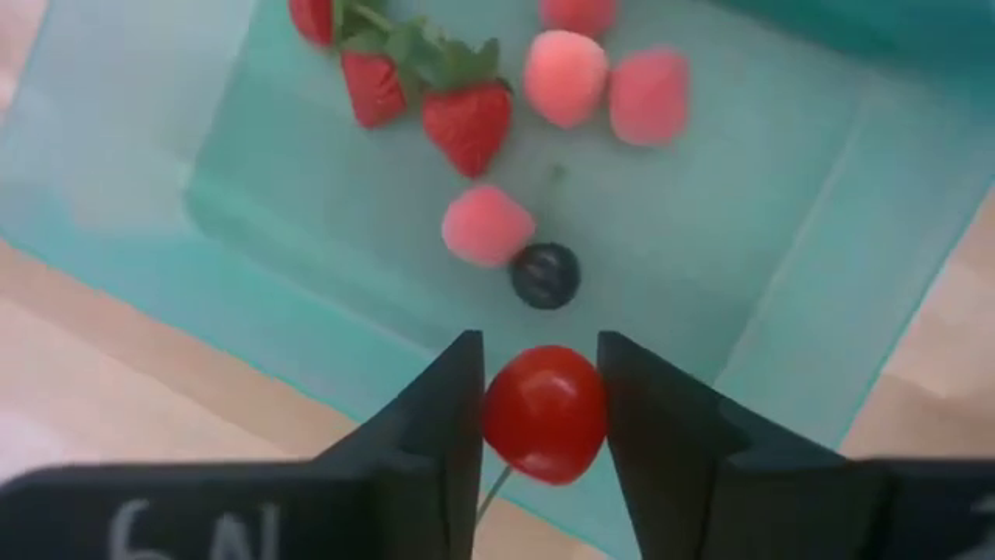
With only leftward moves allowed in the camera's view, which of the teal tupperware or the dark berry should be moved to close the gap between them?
The teal tupperware
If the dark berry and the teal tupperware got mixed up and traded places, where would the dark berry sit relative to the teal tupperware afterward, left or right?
Right
